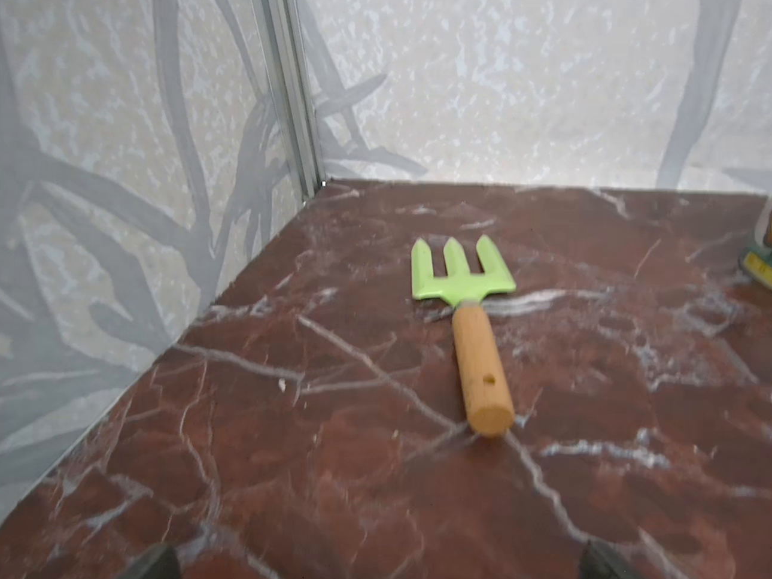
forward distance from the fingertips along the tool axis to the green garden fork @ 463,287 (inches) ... 7.9
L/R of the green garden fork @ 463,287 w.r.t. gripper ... right
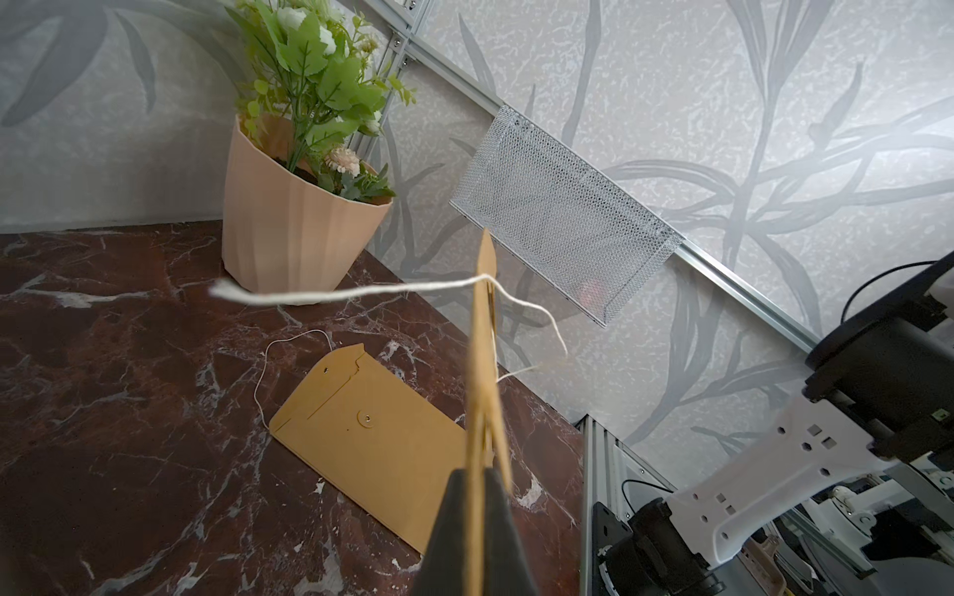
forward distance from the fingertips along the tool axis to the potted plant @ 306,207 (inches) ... 12.7
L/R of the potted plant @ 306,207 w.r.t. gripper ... left
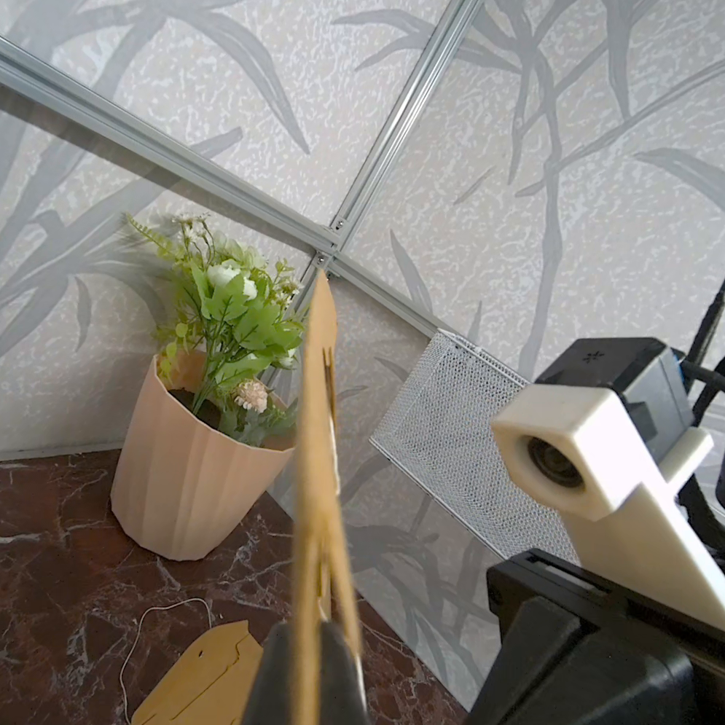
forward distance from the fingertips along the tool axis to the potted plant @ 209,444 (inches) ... 14.2
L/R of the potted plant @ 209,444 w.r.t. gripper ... left
